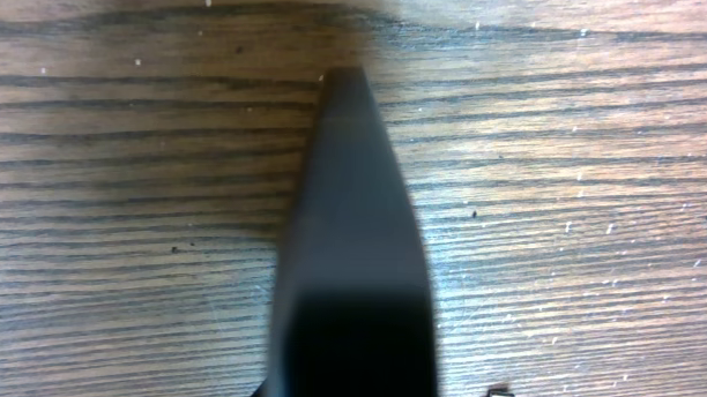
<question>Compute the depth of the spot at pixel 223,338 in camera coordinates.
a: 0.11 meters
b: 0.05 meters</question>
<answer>a: 0.11 meters</answer>
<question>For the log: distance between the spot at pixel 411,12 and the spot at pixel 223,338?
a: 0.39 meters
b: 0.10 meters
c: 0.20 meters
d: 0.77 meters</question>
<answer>b: 0.10 meters</answer>
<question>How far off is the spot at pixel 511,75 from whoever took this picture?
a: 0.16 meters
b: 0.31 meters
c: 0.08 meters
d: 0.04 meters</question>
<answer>c: 0.08 meters</answer>
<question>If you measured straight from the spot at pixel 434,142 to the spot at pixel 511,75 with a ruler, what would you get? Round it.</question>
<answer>0.02 meters</answer>
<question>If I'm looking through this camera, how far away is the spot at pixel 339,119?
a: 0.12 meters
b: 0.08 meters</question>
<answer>b: 0.08 meters</answer>
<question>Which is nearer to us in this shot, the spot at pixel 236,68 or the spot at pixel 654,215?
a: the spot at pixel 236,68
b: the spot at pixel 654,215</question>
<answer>a: the spot at pixel 236,68</answer>
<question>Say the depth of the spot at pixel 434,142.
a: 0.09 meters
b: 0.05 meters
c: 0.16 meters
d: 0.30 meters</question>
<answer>a: 0.09 meters</answer>
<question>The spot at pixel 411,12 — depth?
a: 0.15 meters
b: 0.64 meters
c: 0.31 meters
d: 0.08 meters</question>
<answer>d: 0.08 meters</answer>
